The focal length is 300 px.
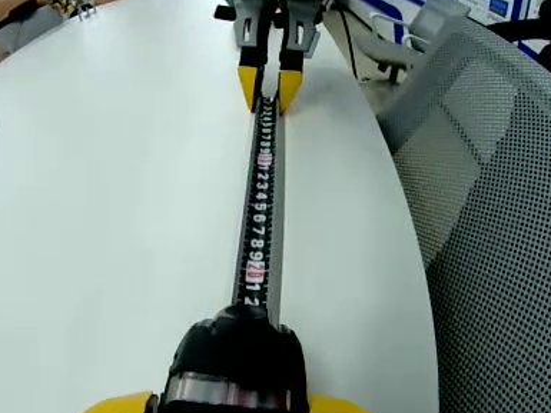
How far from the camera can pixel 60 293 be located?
0.165 m

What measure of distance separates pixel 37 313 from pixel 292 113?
0.978 feet

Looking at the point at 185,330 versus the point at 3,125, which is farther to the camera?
the point at 3,125

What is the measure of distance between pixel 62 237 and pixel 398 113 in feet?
1.123

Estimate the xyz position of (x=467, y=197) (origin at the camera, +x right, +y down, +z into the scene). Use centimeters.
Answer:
(15.5, -1.3, 21.0)

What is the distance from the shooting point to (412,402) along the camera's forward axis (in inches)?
5.33

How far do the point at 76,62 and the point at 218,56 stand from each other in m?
0.343

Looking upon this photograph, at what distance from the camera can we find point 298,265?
0.193m

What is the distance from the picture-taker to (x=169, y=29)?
0.587 meters

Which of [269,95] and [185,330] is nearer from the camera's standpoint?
[185,330]

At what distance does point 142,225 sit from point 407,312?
194mm

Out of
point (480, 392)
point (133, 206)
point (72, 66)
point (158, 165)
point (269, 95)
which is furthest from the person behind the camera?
point (72, 66)

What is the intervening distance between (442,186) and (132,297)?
0.259 metres

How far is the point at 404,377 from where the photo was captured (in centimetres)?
14.6

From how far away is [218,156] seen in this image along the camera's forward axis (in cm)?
26.3

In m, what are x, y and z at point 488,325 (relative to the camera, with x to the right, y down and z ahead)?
(0.149, 0.071, 0.158)

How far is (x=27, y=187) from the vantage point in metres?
0.237

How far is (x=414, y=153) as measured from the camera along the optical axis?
0.929ft

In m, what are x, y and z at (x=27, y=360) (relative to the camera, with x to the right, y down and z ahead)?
(-0.160, 0.095, 0.129)

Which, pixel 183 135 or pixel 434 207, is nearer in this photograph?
pixel 434 207

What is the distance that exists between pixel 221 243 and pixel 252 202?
0.042 meters

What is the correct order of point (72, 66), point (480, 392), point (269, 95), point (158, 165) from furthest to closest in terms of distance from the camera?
point (72, 66) → point (269, 95) → point (158, 165) → point (480, 392)

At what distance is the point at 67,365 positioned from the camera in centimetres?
13.4
